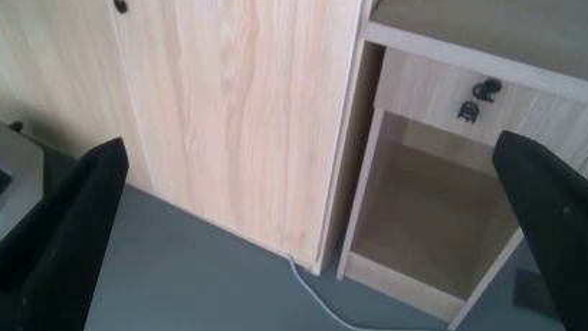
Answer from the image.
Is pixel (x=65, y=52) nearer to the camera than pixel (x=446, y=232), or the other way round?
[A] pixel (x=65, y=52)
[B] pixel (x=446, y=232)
A
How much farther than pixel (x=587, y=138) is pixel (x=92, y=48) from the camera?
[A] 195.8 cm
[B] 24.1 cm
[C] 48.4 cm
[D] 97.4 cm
B
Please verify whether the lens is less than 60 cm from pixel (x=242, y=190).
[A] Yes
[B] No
B
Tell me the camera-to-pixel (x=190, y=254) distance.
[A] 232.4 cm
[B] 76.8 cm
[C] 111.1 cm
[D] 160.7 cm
C
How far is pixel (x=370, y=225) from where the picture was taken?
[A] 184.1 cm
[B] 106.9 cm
B
